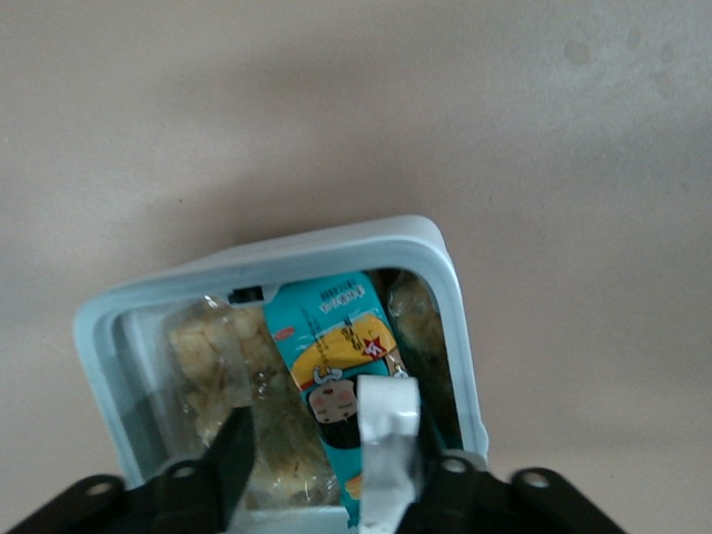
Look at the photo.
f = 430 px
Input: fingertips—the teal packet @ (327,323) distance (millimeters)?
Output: 39
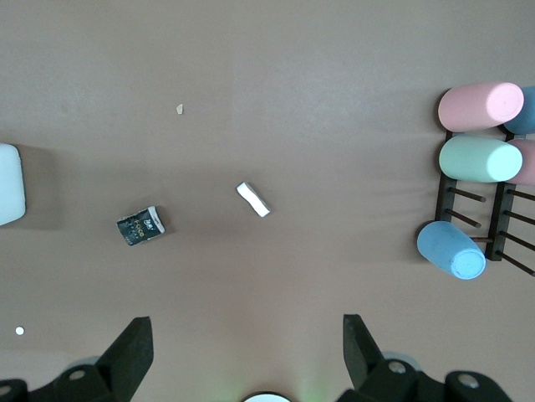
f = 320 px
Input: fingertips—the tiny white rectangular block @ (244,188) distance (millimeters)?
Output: 430
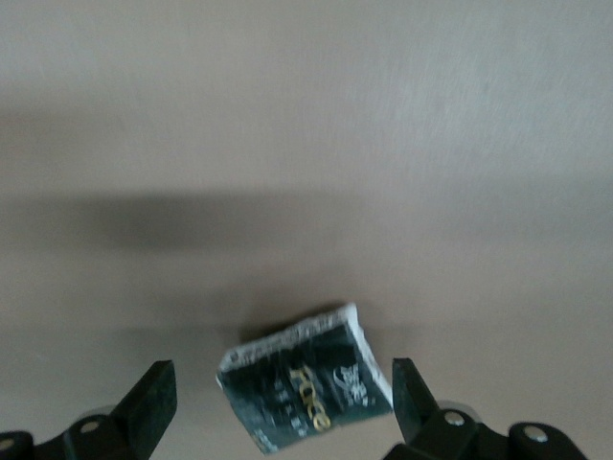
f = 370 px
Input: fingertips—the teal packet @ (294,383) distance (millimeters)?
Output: 13
